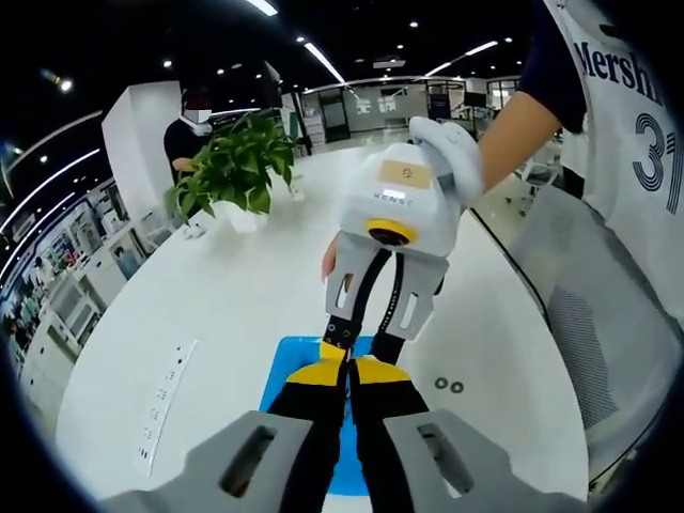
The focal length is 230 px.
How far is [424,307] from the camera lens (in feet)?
0.491

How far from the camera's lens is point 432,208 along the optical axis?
97 mm

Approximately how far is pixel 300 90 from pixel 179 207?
6.277 meters

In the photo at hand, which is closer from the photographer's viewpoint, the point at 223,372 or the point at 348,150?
the point at 223,372

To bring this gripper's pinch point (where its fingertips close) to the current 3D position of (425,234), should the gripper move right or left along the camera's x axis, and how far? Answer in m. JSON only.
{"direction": "right", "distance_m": 0.036}

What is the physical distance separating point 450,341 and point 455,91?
6.747 metres

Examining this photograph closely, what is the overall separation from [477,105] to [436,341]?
213.17 inches

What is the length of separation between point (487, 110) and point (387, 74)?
9.078ft

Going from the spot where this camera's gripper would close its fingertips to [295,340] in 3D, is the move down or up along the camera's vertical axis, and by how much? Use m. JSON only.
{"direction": "down", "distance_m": 0.038}

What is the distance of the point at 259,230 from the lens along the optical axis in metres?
0.640

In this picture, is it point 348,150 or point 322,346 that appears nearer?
point 322,346

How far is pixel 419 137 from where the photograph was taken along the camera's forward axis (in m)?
0.111

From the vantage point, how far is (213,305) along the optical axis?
39.4 cm

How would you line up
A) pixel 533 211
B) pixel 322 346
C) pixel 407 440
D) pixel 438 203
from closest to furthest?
1. pixel 407 440
2. pixel 438 203
3. pixel 322 346
4. pixel 533 211

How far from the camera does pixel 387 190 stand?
0.101m

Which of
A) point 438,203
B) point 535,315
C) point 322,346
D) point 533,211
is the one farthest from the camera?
point 533,211

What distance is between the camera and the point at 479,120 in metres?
3.719

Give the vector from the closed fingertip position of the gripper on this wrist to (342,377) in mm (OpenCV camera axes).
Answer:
(-5, -3, -21)

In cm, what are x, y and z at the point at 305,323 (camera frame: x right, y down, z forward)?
(-6.2, 10.0, 32.8)

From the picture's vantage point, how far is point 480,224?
46.1 cm

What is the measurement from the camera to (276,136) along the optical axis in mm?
535

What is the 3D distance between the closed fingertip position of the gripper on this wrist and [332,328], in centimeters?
5.0

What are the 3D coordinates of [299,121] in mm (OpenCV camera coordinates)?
(-374, -1095, 1550)

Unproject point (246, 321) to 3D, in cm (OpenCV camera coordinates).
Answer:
(-17.1, 10.8, 34.8)

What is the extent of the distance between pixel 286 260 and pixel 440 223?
41.7 centimetres

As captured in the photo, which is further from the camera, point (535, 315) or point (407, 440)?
point (535, 315)

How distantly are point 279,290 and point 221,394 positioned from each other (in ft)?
0.712
